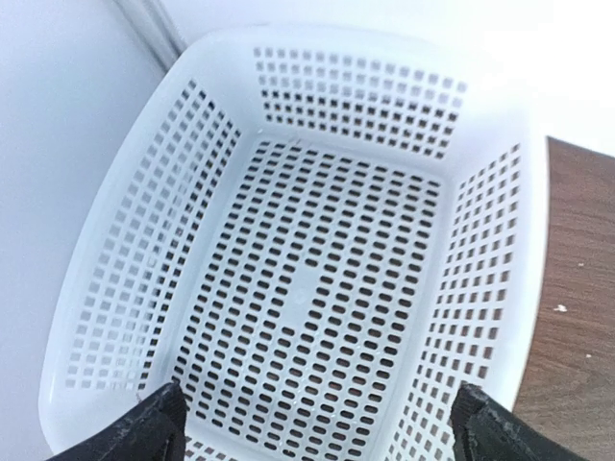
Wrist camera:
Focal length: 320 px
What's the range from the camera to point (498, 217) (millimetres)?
176 millimetres
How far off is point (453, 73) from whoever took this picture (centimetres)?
19.5 centimetres
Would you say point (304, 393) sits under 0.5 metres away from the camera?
Yes
